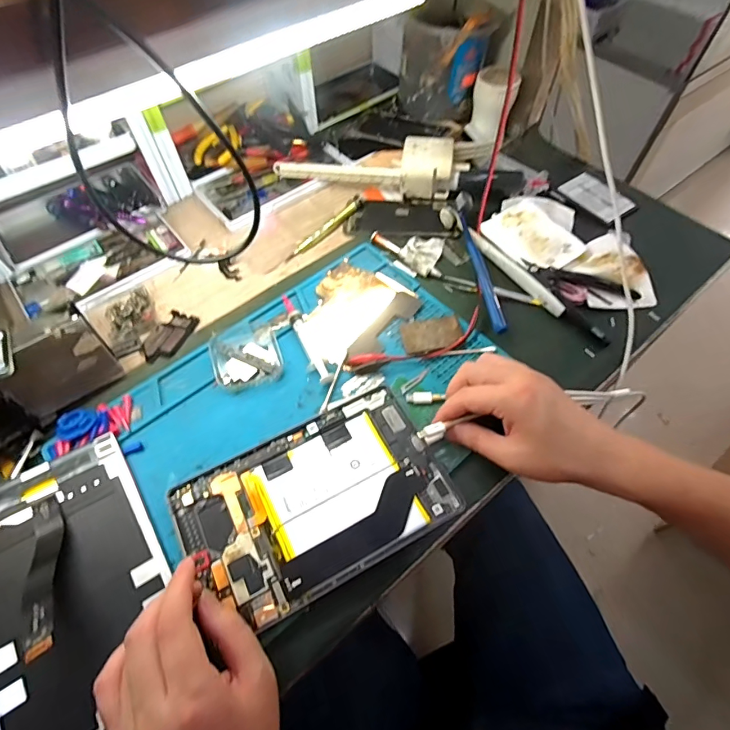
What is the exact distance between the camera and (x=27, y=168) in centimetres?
44.2

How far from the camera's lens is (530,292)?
46.6 cm

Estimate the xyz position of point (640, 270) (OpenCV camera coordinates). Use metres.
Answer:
(0.289, -0.100, 0.466)

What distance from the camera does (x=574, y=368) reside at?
1.420 feet

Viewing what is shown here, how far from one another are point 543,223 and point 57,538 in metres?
0.563

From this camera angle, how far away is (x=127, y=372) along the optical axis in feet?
1.410

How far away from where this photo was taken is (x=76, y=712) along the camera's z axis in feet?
0.956

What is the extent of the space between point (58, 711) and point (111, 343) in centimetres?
29.9

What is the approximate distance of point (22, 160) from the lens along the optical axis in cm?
43.4

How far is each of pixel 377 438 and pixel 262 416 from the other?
108 mm

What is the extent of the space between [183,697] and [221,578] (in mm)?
92

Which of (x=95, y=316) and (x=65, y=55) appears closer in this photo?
(x=65, y=55)

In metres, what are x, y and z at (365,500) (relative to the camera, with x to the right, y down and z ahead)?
(0.000, 0.107, 0.354)

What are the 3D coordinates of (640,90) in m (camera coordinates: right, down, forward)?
(0.653, -0.651, 1.047)

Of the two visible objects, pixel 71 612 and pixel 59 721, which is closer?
pixel 59 721

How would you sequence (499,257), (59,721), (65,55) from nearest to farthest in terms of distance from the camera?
(65,55), (59,721), (499,257)

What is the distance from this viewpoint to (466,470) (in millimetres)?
371

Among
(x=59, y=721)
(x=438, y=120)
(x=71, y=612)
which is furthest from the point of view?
(x=438, y=120)

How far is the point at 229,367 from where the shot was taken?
0.418 m

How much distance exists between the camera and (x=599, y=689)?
490 millimetres

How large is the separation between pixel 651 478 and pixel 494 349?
0.552 feet

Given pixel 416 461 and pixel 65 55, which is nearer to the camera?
pixel 65 55

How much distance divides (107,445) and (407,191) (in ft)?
1.394
